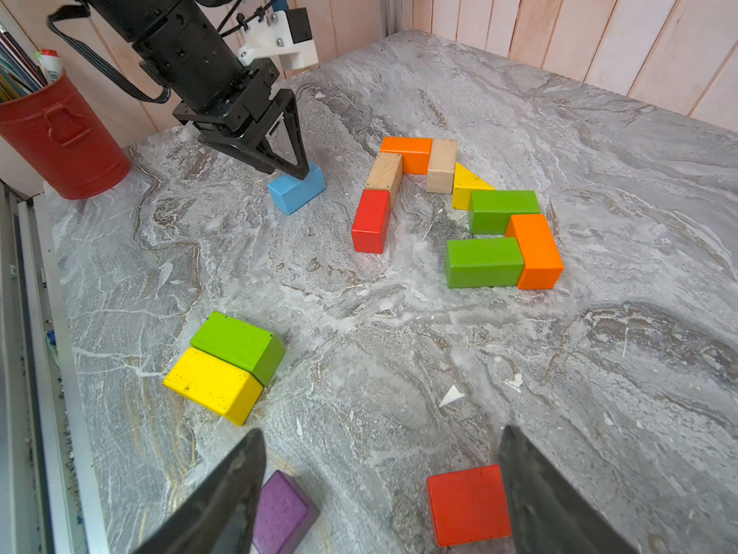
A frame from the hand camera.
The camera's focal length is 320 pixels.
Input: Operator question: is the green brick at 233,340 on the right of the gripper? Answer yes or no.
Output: No.
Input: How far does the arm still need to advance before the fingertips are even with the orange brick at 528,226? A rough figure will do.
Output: About 8 in.
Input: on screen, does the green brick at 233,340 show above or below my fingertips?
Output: Above.
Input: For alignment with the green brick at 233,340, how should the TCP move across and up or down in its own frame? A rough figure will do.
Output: Left by 5 in, then down by 3 in.
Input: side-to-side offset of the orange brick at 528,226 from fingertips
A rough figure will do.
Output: Right by 5 in.
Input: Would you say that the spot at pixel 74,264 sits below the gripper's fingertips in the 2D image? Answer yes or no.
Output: No.
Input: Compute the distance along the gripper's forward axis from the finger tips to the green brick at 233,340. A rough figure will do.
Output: About 5 in.
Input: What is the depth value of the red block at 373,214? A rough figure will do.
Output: About 12 in.
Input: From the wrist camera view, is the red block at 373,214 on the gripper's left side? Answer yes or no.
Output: Yes.
